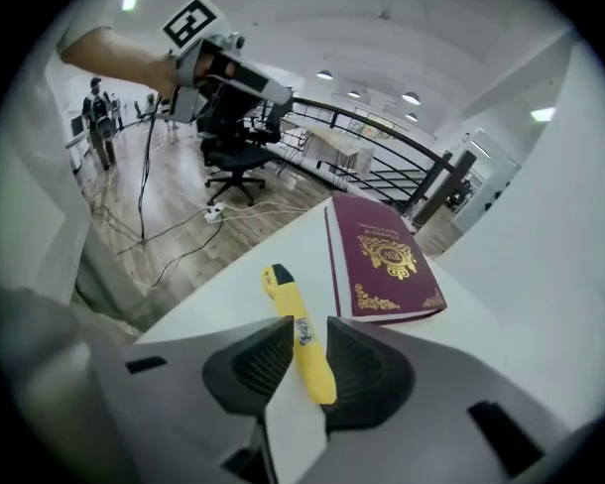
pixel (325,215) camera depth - 0.28m
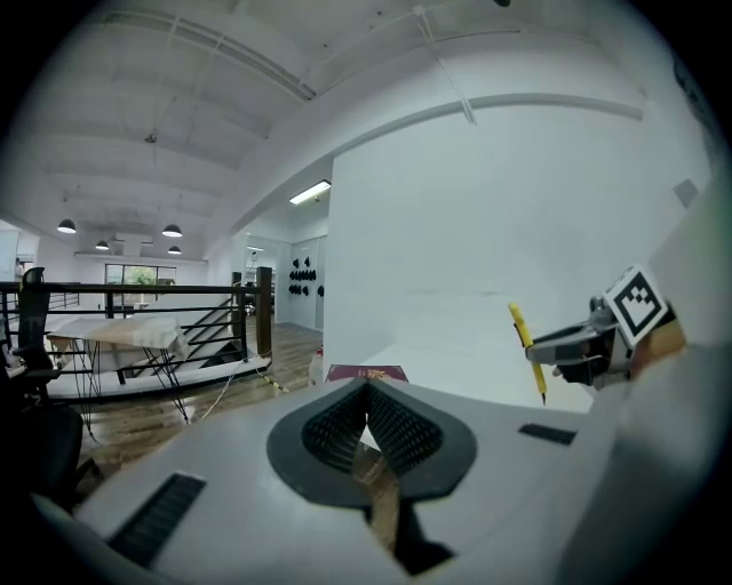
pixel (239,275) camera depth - 2.86m
